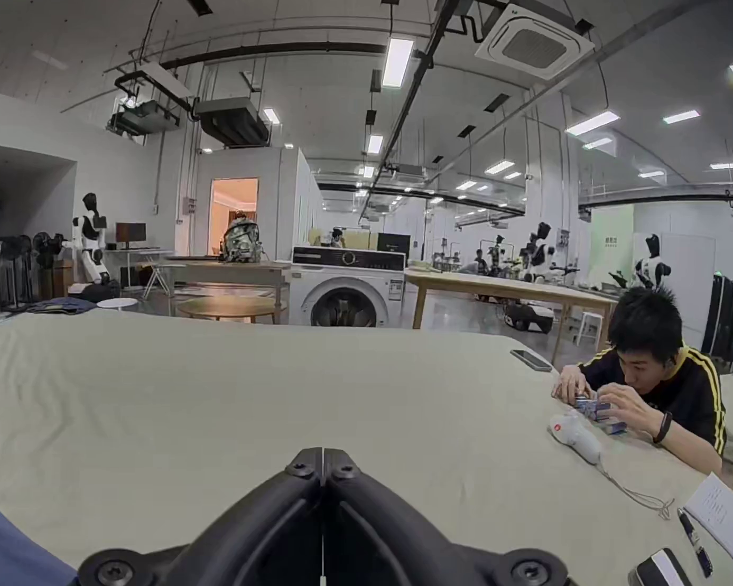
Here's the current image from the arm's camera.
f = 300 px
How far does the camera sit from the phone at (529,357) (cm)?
87.4 centimeters.
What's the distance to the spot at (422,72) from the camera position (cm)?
366.7 centimeters.
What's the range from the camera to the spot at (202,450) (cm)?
32.7 centimeters.
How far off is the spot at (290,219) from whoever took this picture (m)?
6.314 meters.
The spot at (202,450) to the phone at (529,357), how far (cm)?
93.0 centimeters.
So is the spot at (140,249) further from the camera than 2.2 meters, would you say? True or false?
True.
